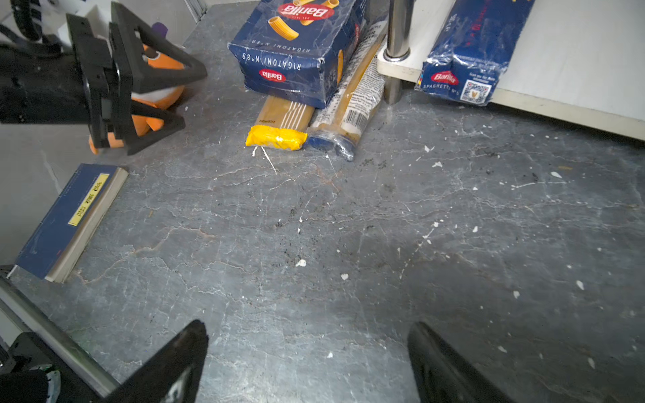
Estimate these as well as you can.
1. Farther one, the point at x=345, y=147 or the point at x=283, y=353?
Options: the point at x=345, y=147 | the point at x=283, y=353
the point at x=345, y=147
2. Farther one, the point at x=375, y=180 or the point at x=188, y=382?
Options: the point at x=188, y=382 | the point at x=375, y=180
the point at x=375, y=180
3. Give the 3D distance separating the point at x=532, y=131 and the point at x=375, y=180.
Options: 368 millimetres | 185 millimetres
185 millimetres
